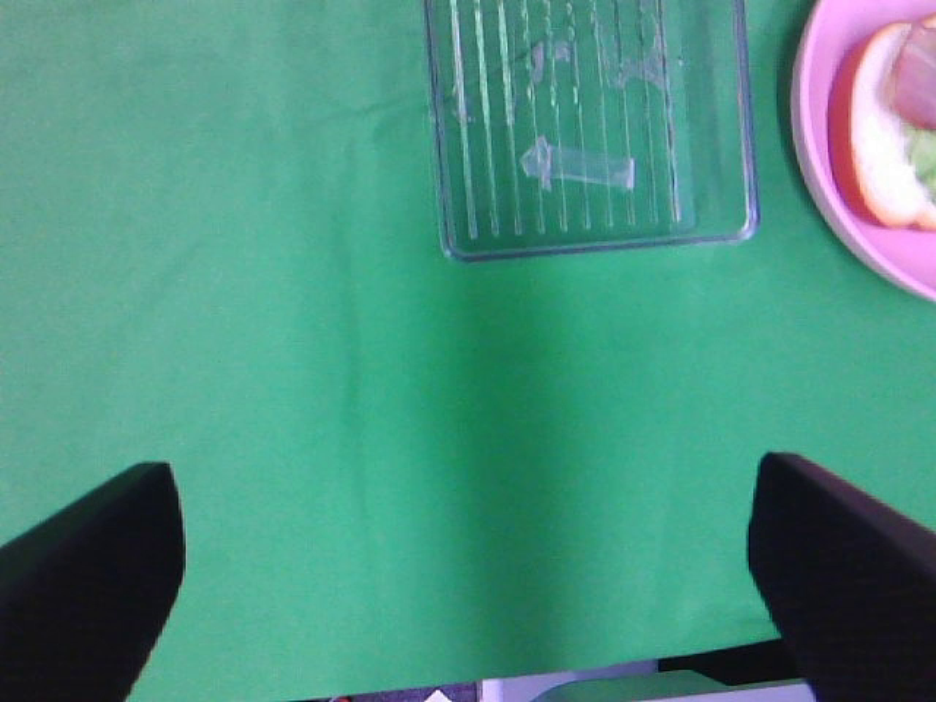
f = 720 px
To line up on the bread slice, the camera view shows the gripper should go up.
Right now, the plate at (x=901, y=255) is 12.2 in from the gripper tips.
The scene depth at the bread slice is 13.2 in.
Taken left-right from the claw, the bread slice is located 7.6 in right.
